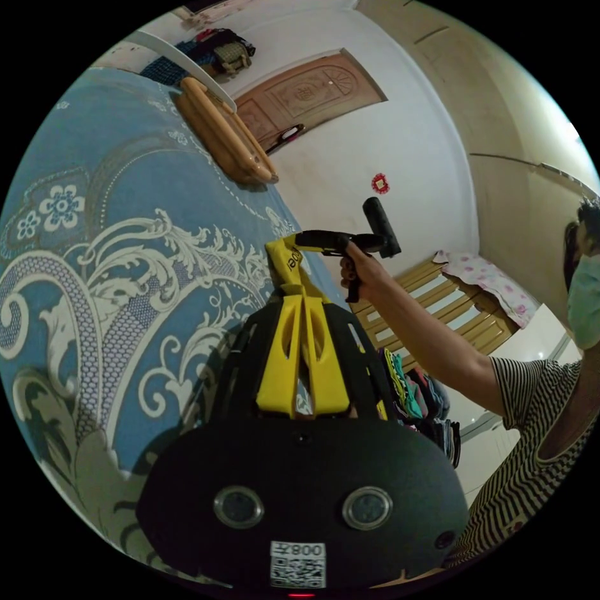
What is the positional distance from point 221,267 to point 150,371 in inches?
6.76

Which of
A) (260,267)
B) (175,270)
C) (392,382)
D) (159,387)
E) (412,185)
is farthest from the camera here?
(412,185)

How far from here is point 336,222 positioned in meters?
2.888

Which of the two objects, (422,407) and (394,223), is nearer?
(422,407)

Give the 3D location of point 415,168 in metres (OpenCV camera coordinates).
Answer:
(1.882, -2.183, 2.114)

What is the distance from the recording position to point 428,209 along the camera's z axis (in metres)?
2.505

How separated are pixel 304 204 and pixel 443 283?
2827mm

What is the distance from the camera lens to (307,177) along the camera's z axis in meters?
2.443

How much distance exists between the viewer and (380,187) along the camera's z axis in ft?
7.961

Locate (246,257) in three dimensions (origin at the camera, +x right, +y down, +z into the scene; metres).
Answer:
(-0.099, -0.078, 0.316)

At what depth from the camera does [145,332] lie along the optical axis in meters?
0.109

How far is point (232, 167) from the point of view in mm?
383

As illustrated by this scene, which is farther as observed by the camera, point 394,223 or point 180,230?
point 394,223

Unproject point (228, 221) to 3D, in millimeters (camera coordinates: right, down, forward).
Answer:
(-138, -152, 313)

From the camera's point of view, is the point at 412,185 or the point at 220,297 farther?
the point at 412,185

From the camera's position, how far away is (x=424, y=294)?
109.52 inches

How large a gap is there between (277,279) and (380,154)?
121.07 inches

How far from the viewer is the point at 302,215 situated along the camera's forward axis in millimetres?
2830

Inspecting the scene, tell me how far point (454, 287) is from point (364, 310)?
177.6cm

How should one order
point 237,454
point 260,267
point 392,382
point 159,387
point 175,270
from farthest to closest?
point 392,382, point 260,267, point 175,270, point 159,387, point 237,454

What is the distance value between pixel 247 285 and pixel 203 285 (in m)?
0.094

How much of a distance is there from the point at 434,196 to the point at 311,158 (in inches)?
88.11

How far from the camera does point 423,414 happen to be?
1.220 m
